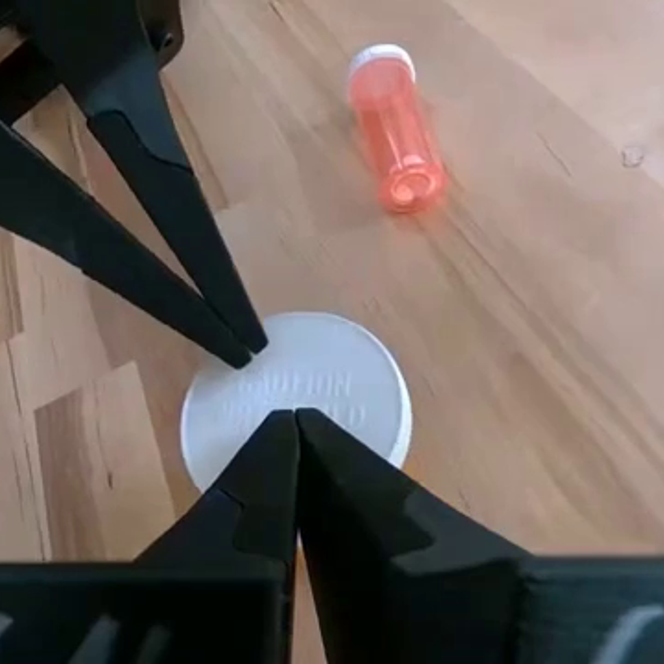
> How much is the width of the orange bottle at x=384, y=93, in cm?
1.7
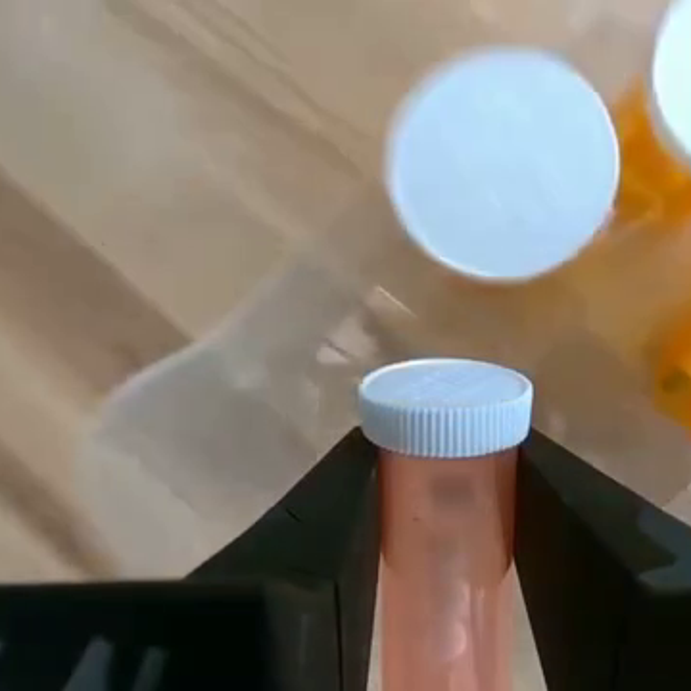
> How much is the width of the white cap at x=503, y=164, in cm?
4.3
